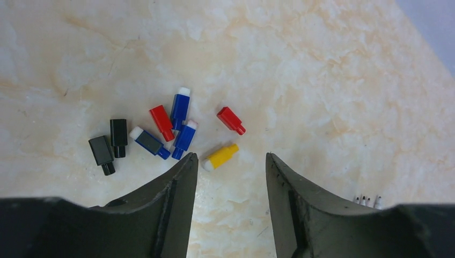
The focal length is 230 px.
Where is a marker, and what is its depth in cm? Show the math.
Location: (139, 134)
Edge pixels: (132, 129), (168, 156)
Size in the image = sqrt((168 - 132)**2 + (156 - 129)**2) = 45 px
True size ~ 4.0 cm
Depth = focal length * true size / size in the image = 230 * 4.0 / 45 = 20.4 cm
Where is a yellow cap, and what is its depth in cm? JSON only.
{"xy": [221, 156], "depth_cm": 23.8}
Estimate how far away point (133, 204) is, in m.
0.07
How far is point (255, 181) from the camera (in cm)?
27.0
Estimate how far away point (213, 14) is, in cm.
24.2
